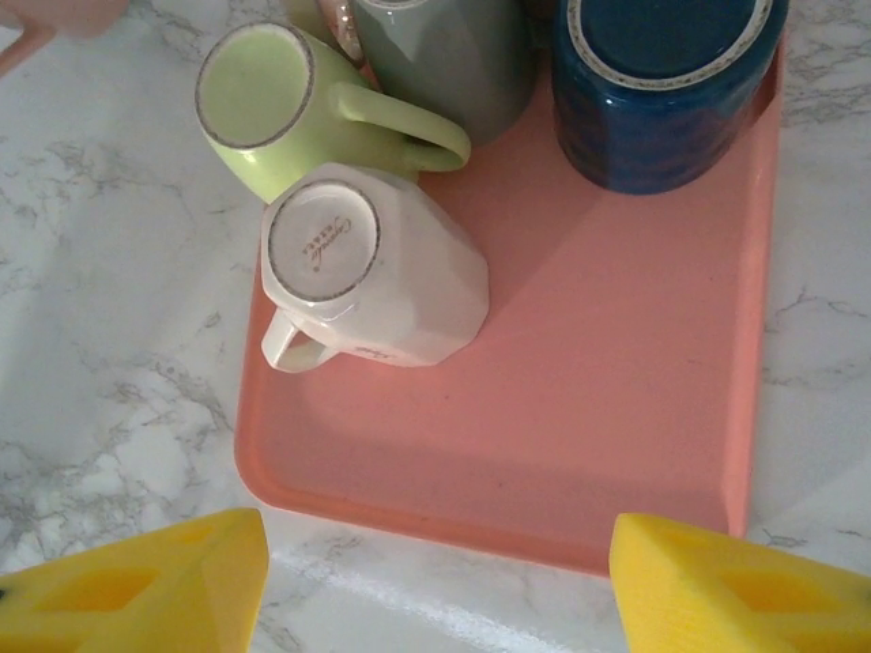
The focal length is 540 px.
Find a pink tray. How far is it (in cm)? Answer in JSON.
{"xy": [600, 397], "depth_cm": 26.8}
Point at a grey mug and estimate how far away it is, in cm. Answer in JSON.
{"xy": [455, 57], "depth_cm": 22.7}
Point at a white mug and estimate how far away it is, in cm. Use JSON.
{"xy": [370, 272], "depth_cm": 18.8}
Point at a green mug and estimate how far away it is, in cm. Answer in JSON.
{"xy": [286, 108], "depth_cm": 21.5}
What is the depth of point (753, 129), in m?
0.258
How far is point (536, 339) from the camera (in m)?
0.280
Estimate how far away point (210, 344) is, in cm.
33.9
